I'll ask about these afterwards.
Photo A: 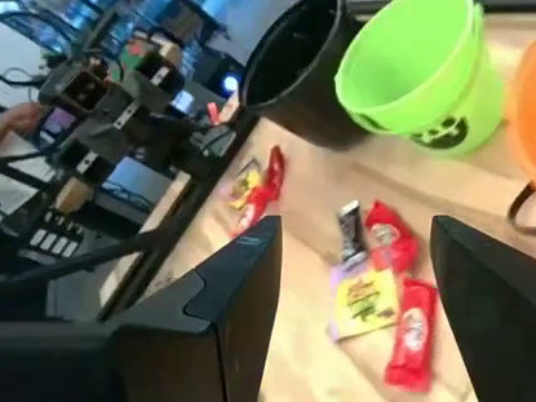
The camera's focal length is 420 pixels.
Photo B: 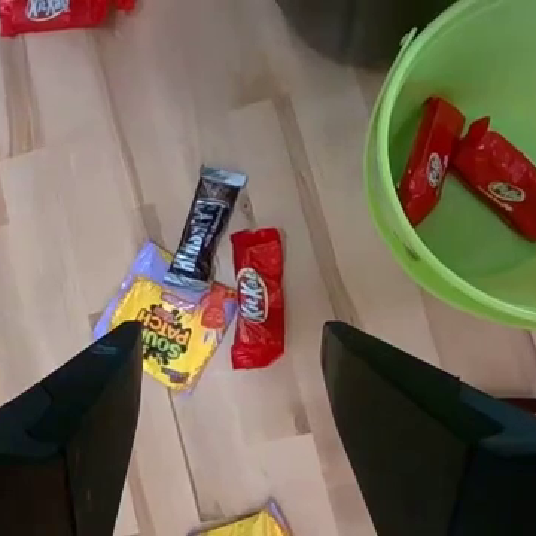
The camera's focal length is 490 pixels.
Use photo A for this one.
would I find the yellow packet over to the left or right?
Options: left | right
right
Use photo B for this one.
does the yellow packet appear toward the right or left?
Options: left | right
left
